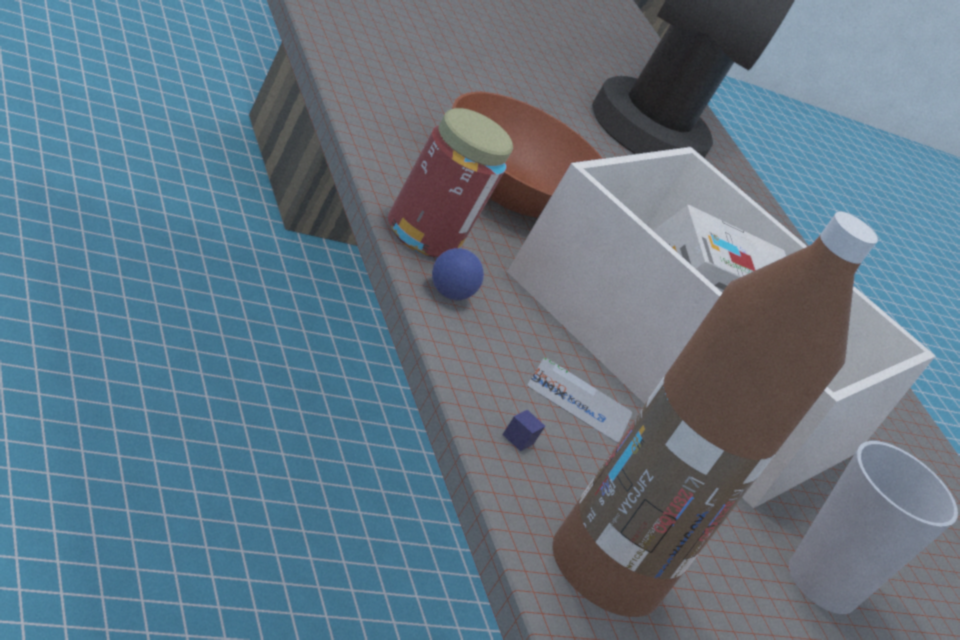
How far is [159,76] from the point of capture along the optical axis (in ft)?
9.130

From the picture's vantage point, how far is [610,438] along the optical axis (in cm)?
121.2

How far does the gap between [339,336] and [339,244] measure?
0.266m

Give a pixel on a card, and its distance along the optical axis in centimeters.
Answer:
(580, 399), 123.6 centimeters

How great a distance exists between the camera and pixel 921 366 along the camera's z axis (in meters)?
1.314

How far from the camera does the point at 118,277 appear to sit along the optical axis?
225.7cm

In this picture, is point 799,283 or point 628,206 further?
point 628,206

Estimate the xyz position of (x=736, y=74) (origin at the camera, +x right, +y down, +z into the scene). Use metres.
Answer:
(0.721, -0.690, 4.290)

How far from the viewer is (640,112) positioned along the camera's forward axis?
169.4cm

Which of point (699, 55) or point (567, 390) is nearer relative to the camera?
point (567, 390)

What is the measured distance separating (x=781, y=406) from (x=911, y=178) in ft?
11.706

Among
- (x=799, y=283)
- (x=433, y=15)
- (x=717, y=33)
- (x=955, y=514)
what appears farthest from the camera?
(x=433, y=15)

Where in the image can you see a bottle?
(713, 423)

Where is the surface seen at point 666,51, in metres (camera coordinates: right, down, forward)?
(0.204, -0.293, 1.667)

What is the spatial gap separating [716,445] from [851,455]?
453mm

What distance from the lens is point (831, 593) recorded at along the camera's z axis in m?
1.155

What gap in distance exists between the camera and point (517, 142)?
151.8 centimetres

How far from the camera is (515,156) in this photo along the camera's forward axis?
1.514 m

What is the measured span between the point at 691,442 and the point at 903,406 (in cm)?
60.8
